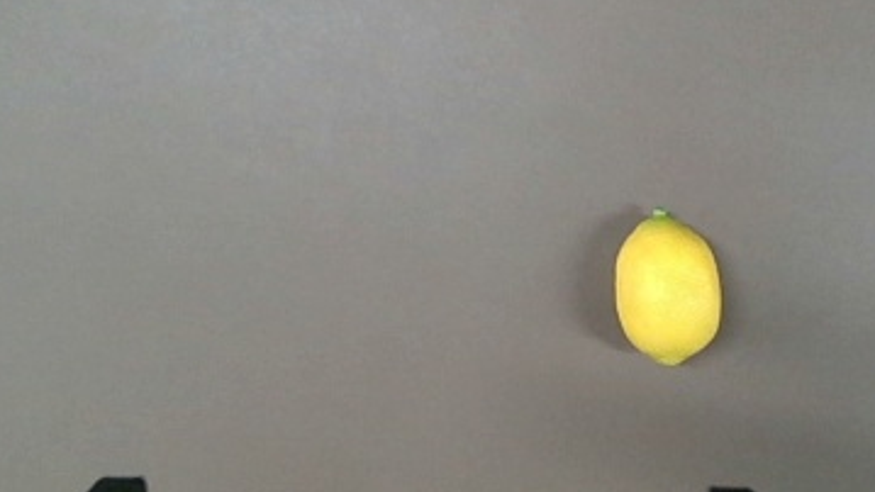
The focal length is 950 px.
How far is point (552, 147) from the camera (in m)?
0.613
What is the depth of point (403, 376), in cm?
62.2
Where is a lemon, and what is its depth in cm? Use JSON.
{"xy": [666, 269], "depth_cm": 55.3}
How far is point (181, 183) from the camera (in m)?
0.629
